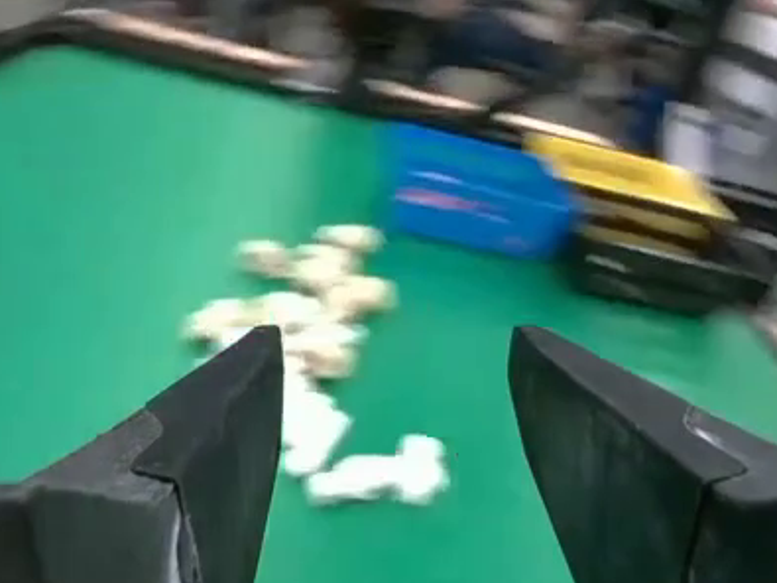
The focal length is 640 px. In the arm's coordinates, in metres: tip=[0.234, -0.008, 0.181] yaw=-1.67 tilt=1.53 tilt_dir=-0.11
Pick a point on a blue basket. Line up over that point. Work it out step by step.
Blue basket: at (478, 197)
Where the gripper would land: below the image
Offset right in the image ≈ 0.121 m
Offset up in the image ≈ 0.378 m
Image right, in the arm's axes = (cos(yaw), sin(yaw)) = (cos(-1.67), sin(-1.67)) = (-0.099, -0.995)
Image up, in the arm's axes = (-sin(yaw), cos(yaw)) = (0.995, -0.099)
Move = offset right * image right + offset up * image up = 0.121 * (-0.099, -0.995) + 0.378 * (0.995, -0.099) = (0.364, -0.158) m
Goal = tip + move = (0.234, -0.008) + (0.364, -0.158) = (0.598, -0.166) m
Distance to move = sqrt(0.364^2 + (-0.158)^2) = 0.397 m
Lined up already (within 0.02 m)? 0.397 >= 0.02, so no
